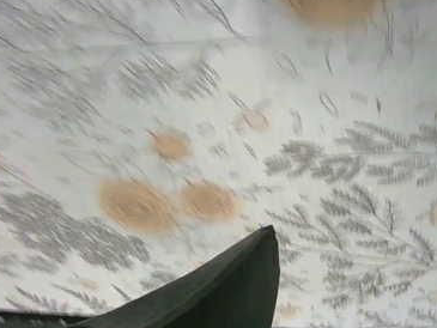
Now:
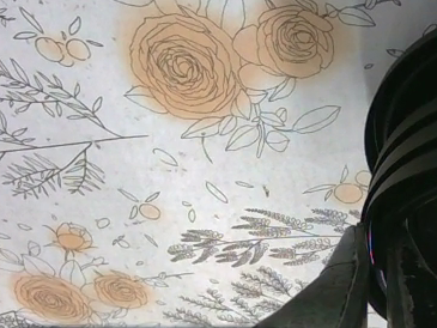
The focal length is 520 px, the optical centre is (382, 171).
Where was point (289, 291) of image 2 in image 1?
[376, 210]
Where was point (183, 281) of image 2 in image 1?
[272, 195]
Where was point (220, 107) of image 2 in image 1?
[353, 13]
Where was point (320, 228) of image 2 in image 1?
[423, 145]
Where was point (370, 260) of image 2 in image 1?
on the gripper
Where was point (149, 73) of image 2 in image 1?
out of view
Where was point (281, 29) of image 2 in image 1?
out of view
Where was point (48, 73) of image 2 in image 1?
out of view
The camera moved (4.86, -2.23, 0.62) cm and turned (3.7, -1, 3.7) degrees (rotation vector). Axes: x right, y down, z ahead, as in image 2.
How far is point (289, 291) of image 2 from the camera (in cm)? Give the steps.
Match in image 1: (376, 210)
Lens distortion: small
Without the rotation = (376, 210) rotated by (-3.7, 1, -3.7) degrees = (389, 244)
Disparity in x = 389 - 289 = 100 px
Pixels from centre = 389 - 382 = 7 px
Depth = (focal length × move right - pixels from centre × move ahead) / disparity = (520 × 4.86 - 7 × 0.62) / 100 = (2527.2 - 4.34) / 100 = 2522.86 / 100 = 25.2 cm
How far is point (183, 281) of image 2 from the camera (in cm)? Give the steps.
Match in image 1: (272, 195)
Lens distortion: small
Without the rotation = (272, 195) rotated by (-3.7, 1, -3.7) degrees = (284, 235)
Disparity in x = 284 - 183 = 101 px
Pixels from centre = 284 - 382 = -98 px
Depth = (focal length × move right - pixels from centre × move ahead) / disparity = (520 × 4.86 - (-98) × 0.62) / 101 = (2527.2 - (-60.76)) / 101 = 2587.96 / 101 = 25.6 cm
